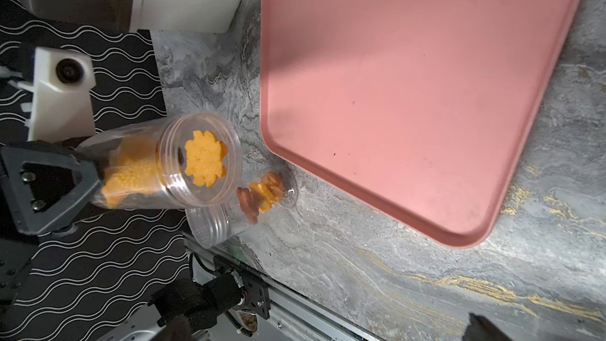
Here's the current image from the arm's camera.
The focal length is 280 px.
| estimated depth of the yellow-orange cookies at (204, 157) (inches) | 8 |
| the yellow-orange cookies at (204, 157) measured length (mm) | 38 |
